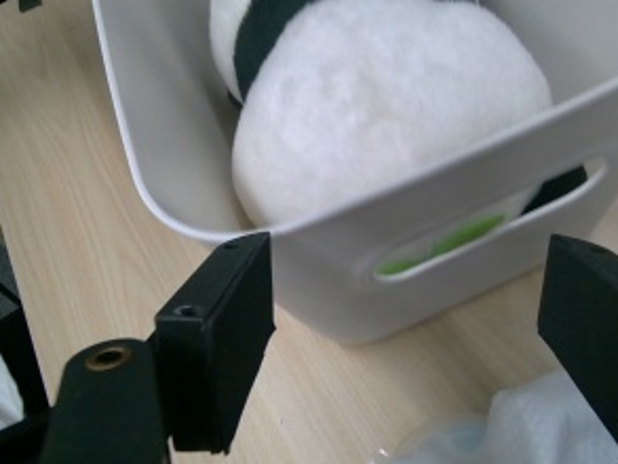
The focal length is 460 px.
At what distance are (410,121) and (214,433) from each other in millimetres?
112

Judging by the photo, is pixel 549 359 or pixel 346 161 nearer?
pixel 346 161

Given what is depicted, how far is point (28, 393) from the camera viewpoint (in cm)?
41.4

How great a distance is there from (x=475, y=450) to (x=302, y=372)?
0.11 m

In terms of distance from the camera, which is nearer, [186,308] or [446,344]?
[186,308]

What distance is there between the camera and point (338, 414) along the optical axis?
22.7 centimetres

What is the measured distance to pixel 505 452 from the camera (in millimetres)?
151

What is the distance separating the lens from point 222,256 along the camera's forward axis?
0.296ft

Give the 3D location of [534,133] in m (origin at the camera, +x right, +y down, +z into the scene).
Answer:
(0.063, -0.027, 0.121)

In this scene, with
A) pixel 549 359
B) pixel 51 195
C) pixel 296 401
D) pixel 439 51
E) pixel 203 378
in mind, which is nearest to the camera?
pixel 203 378

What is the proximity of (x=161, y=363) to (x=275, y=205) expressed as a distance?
0.360 ft

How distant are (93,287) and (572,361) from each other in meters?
0.29

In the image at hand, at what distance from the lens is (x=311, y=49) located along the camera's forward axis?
167mm

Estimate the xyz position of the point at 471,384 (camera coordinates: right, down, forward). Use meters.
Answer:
(0.079, 0.075, 0.216)

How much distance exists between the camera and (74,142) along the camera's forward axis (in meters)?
0.37

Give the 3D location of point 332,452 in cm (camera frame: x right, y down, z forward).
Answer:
(1.2, 10.6, 22.0)

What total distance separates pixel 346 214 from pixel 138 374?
0.243ft

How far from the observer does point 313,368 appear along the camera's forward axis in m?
0.24

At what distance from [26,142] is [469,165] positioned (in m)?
0.38

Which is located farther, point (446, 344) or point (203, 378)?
point (446, 344)

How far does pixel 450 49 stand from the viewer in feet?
0.51

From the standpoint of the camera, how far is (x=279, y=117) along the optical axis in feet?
0.55

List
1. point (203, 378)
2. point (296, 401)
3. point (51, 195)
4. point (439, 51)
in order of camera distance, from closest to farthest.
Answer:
point (203, 378) < point (439, 51) < point (296, 401) < point (51, 195)
